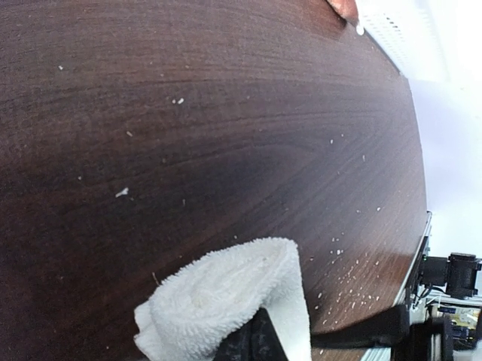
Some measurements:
vertical distance from gripper axis to the towel located at (203, 302) (end-effector frame)? Tell me briefly.
1.4cm up.
Left of the end effector or right of it, where's the towel located at (203, 302)? Tell me briefly.
Hmm, left.
Tell me the distance between the camera and the towel located at (203, 302). Tell me briefly.
About 8.4cm.
